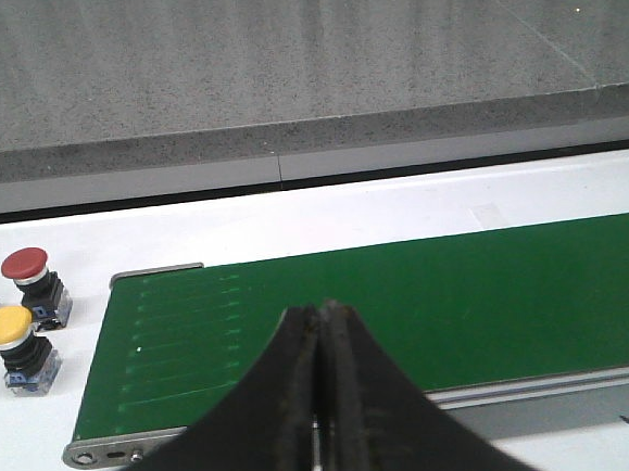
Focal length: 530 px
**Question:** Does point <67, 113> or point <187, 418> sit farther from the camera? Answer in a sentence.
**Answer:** Measured from the camera, the farther of point <67, 113> and point <187, 418> is point <67, 113>.

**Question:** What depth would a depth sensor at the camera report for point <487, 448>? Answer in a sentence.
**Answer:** The z-distance from the camera to point <487, 448> is 67 millimeters.

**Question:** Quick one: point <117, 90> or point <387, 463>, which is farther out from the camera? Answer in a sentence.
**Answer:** For point <387, 463> versus point <117, 90>, the deeper object is point <117, 90>.

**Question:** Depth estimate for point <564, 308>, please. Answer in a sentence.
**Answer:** Looking through the camera, point <564, 308> is about 400 millimeters away.

